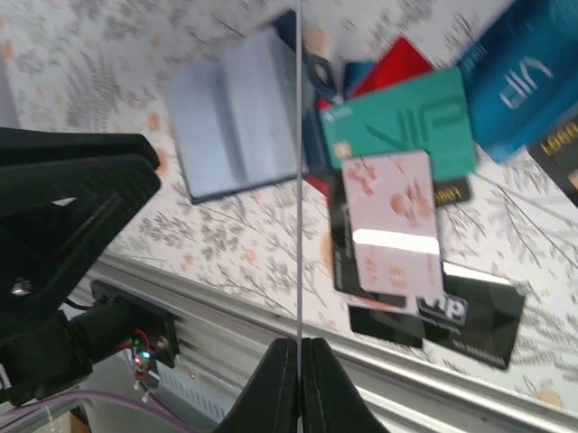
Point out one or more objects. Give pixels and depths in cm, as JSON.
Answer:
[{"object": "metal rail", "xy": [210, 298], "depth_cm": 38.4}]

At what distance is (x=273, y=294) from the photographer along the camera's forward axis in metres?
0.320

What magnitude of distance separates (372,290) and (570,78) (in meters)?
0.155

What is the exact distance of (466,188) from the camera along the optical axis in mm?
198

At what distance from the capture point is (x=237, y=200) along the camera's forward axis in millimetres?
322

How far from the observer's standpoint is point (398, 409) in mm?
262

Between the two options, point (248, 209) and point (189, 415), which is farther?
point (189, 415)

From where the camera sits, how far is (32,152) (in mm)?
142

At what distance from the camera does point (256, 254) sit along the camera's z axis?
32.1 centimetres

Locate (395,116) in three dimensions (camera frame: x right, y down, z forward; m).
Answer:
(0.059, -0.055, 0.213)

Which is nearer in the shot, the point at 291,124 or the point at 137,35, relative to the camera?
the point at 291,124

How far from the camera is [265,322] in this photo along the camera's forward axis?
0.335 metres

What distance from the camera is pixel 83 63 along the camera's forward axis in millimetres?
436

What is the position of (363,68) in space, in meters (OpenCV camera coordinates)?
(0.043, -0.085, 0.220)

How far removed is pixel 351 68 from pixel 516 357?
0.605 ft

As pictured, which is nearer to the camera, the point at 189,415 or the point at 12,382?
the point at 12,382

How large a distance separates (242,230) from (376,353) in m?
0.143

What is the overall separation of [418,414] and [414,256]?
111 mm
